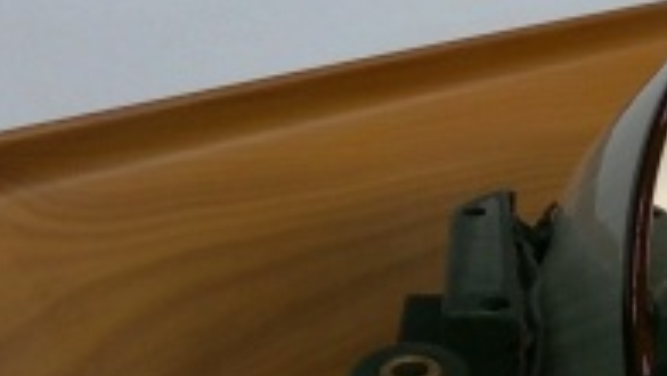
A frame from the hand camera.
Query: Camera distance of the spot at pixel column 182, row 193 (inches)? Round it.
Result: 7
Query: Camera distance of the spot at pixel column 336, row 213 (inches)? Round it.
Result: 7
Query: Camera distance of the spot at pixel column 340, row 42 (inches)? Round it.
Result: 9
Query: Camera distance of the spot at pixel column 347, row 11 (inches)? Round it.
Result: 9
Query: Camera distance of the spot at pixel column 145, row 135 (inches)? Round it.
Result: 7
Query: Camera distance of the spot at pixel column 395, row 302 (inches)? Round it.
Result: 7
